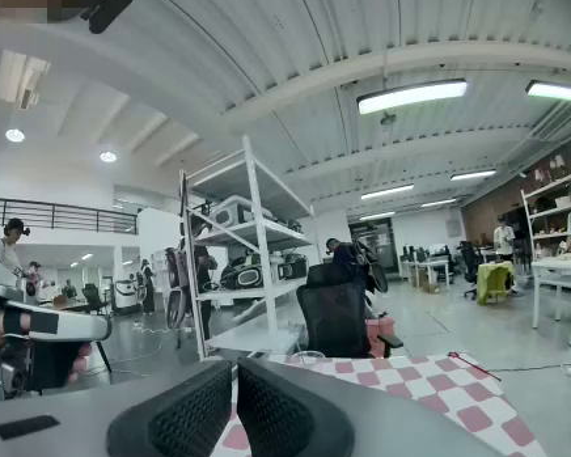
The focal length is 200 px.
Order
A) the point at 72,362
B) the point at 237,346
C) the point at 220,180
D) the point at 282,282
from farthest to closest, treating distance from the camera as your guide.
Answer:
the point at 282,282, the point at 220,180, the point at 237,346, the point at 72,362

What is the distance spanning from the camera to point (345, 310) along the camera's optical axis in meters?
1.399

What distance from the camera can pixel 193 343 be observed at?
86.13 inches

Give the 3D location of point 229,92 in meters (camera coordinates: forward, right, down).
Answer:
(1.845, -0.497, -1.433)

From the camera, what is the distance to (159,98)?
1369 mm

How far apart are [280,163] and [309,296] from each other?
2659 mm

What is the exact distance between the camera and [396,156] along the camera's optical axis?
334.7cm

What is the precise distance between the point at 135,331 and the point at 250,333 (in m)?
2.881

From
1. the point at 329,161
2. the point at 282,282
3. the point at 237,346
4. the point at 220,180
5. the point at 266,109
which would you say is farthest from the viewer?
the point at 329,161

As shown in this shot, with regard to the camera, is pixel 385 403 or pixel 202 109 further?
pixel 202 109

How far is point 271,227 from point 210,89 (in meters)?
1.597

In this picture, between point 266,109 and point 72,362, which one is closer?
point 72,362

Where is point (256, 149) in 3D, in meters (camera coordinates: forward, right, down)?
(2.976, -0.412, -1.210)

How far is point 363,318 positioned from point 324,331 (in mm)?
307

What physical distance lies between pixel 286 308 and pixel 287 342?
1.185 metres

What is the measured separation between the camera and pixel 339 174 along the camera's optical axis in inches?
168.91

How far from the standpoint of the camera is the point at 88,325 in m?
0.106

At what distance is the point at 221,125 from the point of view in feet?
6.791

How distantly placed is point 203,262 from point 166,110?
1591 millimetres

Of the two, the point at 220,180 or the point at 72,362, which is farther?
the point at 220,180

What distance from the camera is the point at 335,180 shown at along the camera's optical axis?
4.522 m

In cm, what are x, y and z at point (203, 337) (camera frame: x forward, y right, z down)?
(118.7, -56.3, 77.9)

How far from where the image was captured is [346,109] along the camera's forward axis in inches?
94.43
